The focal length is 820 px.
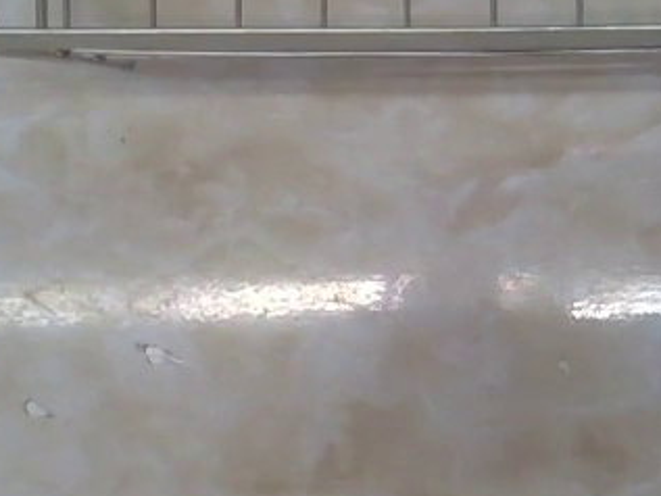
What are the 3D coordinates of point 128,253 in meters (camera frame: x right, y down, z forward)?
(-0.076, 0.002, 0.324)

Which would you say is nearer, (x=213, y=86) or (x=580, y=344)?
(x=580, y=344)

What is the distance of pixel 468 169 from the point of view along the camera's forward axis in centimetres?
30.5

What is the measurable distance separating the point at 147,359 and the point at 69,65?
0.116 m

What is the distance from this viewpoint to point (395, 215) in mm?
309

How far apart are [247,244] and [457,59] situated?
0.106 m

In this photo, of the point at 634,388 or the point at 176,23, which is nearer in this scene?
the point at 634,388

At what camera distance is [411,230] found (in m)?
0.308

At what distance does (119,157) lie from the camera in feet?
1.068

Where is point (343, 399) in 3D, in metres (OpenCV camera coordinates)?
(0.005, 0.057, 0.311)

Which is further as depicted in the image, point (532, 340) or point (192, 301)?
point (192, 301)

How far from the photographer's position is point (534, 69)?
30.1cm

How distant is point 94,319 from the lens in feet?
1.070

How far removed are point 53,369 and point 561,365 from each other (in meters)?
0.193

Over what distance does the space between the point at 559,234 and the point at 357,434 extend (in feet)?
0.350

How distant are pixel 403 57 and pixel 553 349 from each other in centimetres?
12.3

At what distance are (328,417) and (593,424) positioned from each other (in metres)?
0.099

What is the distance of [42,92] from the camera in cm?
33.1

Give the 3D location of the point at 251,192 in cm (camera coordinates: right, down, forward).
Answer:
(-2.9, -2.1, 31.7)

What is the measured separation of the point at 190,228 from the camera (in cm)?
32.1

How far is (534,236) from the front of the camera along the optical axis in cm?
30.0
